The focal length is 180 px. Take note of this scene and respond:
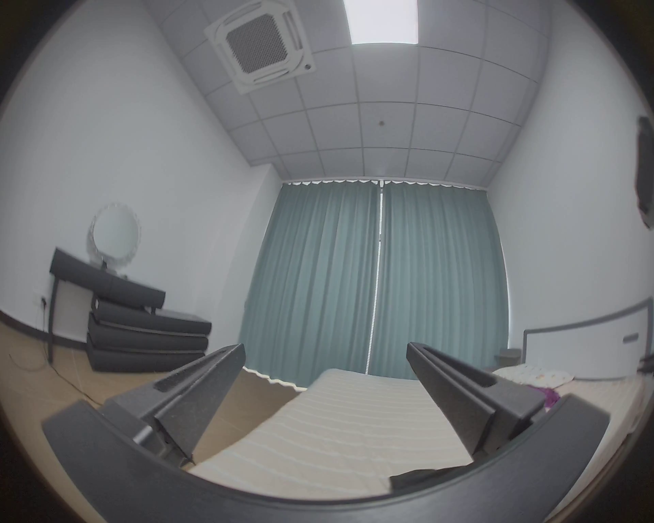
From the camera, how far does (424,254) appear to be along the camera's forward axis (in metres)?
1.936

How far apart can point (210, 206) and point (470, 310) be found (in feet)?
10.912

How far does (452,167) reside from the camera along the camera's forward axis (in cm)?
189.8

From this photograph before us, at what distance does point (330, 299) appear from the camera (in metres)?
2.017

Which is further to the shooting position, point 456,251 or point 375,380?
point 456,251

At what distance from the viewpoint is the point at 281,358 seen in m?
1.902

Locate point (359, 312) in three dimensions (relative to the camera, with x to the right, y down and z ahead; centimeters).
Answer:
(35.7, 55.1, 189.2)

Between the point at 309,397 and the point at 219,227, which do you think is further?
the point at 219,227

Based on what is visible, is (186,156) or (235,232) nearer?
(186,156)

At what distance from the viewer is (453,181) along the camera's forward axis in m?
2.128

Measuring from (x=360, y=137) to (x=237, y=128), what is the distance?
64.11 inches

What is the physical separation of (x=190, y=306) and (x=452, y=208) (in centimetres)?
355.5

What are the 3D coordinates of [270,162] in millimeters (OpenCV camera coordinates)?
(-876, -1550, 2461)

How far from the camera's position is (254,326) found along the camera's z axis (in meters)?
2.101

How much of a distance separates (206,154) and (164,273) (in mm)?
1485

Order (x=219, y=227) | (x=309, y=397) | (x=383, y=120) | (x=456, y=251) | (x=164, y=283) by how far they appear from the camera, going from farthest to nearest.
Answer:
(x=219, y=227) → (x=456, y=251) → (x=383, y=120) → (x=164, y=283) → (x=309, y=397)

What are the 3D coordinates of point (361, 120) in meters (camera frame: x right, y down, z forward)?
(0.389, -1.578, 1.633)

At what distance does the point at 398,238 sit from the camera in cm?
208.0

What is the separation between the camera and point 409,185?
232.5 cm

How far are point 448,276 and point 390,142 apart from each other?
1.735 meters

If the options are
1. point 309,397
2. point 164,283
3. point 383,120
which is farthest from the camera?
point 383,120

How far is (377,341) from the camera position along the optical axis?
68.65 inches

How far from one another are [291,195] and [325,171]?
2.161 ft
